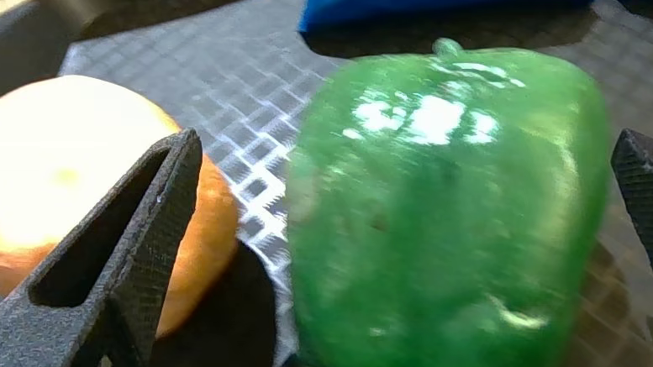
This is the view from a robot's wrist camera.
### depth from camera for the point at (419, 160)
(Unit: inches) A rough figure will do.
The point at (419, 160) sits about 4 in away.

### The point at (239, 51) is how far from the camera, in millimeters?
Maybe 245 mm.

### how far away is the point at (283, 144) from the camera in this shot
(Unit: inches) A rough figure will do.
Around 8 in.

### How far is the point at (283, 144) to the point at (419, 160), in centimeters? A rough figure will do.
Around 11 cm.

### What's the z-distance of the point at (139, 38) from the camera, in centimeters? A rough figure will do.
I'd say 26 cm.

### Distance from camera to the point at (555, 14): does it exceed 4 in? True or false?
true

